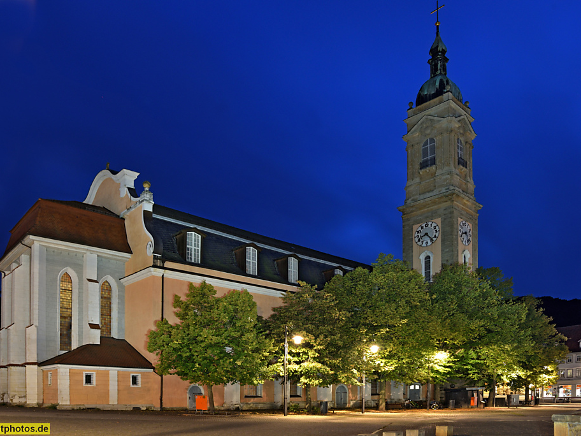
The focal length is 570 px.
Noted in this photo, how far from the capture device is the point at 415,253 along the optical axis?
61.4 m

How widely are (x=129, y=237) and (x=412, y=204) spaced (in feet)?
107

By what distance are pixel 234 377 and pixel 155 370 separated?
22.4 ft

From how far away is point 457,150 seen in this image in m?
62.9

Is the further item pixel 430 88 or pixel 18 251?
pixel 430 88

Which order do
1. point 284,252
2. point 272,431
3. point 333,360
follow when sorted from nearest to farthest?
point 272,431 → point 333,360 → point 284,252

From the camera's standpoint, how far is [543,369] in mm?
55125

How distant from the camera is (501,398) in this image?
53.9m

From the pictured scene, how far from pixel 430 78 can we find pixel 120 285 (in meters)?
44.8

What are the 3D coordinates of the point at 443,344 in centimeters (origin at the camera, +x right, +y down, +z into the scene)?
(1185, 982, 4400)

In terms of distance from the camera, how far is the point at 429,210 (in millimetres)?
61023

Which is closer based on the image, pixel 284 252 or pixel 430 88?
pixel 284 252

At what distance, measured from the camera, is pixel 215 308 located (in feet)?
106

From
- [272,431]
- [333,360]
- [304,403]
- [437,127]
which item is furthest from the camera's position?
[437,127]

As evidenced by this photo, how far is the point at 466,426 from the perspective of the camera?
78.7 ft

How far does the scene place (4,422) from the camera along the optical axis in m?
20.4

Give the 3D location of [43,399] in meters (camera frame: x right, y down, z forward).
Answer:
(-14.62, 10.75, 34.09)

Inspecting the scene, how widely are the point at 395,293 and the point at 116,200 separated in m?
22.3

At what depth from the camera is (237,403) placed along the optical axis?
39.4 m

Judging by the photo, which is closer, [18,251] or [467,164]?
[18,251]

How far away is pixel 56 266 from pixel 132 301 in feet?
18.4

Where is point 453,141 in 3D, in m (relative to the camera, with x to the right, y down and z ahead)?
(17.80, -8.32, 61.95)

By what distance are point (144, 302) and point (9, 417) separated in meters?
15.4
